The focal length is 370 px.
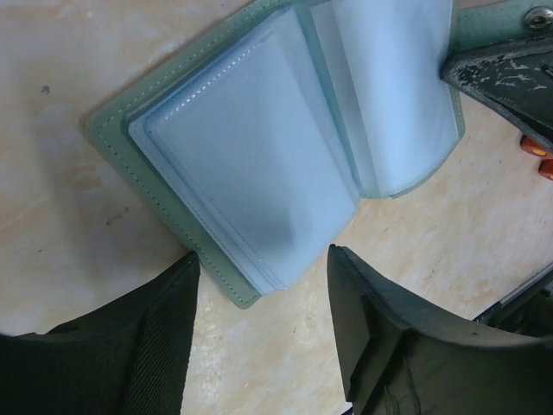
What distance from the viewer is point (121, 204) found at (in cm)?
12.6

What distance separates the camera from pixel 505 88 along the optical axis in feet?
0.521

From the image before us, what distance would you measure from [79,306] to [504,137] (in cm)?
29.5

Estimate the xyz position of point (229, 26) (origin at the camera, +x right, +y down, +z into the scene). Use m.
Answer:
(-0.016, -0.062, 0.127)

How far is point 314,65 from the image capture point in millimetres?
142

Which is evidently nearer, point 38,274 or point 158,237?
point 38,274

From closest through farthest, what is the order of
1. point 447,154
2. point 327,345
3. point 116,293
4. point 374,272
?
point 374,272 → point 116,293 → point 447,154 → point 327,345

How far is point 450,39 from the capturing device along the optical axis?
16.2 centimetres

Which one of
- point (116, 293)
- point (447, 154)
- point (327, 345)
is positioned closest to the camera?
point (116, 293)

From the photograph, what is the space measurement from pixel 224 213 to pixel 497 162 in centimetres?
24.0

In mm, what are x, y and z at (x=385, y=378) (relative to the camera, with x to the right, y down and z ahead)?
(23, 37, 80)

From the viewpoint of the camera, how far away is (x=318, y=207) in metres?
0.168

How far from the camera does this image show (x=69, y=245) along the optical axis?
0.120 m

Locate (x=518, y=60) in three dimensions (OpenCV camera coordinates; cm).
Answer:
(9.6, -5.8, 14.9)

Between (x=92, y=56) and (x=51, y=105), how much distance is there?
1.8 centimetres

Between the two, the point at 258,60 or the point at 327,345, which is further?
the point at 327,345

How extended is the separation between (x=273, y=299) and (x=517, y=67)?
0.148 metres

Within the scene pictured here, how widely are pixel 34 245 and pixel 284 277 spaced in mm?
99

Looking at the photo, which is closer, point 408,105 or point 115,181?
point 115,181

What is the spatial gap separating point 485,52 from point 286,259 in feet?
0.388

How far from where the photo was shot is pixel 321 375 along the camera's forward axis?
24.3cm

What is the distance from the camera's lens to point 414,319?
0.259 feet

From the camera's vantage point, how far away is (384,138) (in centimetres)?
16.1
